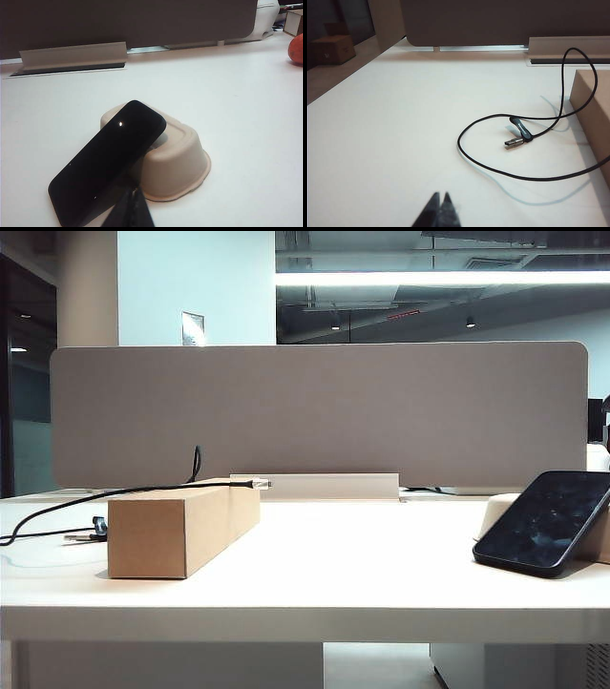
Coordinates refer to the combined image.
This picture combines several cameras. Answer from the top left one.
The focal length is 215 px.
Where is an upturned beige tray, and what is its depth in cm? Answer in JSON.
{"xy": [180, 161], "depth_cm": 25.4}
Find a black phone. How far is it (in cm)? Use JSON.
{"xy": [107, 163], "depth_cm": 25.8}
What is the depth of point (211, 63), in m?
0.63
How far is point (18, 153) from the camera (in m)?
0.35
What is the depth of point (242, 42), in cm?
78.5
